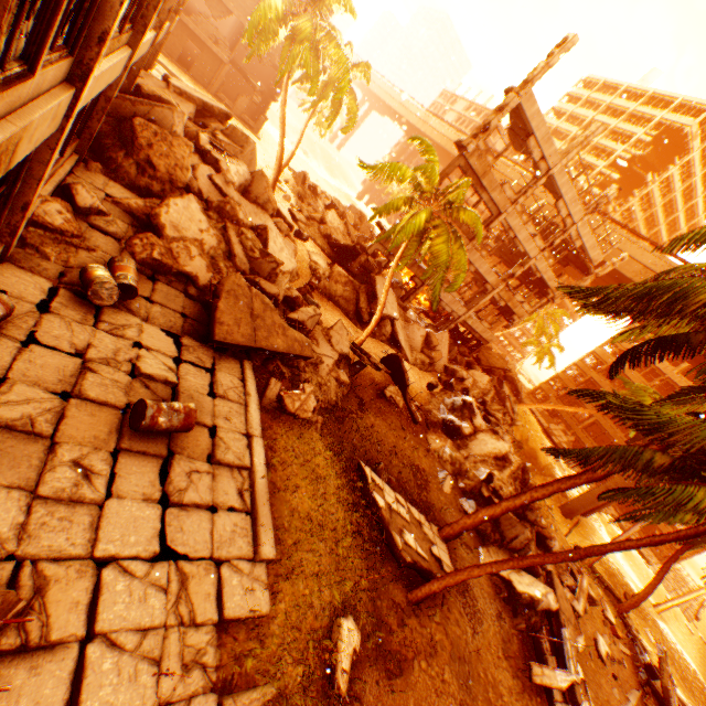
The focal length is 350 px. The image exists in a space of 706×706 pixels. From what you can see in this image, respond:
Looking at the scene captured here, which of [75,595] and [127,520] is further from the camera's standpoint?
[127,520]

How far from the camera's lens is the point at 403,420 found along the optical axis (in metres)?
16.2

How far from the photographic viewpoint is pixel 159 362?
7445 mm

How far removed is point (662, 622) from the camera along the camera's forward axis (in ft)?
91.9

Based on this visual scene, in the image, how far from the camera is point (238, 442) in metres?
7.55

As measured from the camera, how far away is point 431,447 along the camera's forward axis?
54.2 feet

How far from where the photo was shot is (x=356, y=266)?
69.1ft

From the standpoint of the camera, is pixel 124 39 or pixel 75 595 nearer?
pixel 75 595

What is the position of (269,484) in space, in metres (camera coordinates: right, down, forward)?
(-1.83, 2.90, 7.76)

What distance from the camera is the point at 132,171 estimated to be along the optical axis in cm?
1077

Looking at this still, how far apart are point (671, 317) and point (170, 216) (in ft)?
45.3

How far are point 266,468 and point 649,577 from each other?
4495 centimetres

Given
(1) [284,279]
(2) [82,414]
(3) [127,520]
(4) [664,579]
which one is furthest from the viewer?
(4) [664,579]

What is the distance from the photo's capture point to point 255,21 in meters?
17.2

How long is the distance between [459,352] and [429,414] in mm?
11018

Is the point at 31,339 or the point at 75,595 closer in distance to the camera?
the point at 75,595

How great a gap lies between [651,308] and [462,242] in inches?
320

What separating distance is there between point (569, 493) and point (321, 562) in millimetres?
37088

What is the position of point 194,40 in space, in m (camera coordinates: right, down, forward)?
(-12.99, -25.66, 28.97)

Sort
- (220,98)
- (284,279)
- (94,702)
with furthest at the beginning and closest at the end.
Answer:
1. (220,98)
2. (284,279)
3. (94,702)

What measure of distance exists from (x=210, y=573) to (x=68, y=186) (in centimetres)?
920

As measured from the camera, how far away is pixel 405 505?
1153 cm

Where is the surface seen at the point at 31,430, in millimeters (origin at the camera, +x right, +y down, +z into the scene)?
(-4569, 1105, 5016)
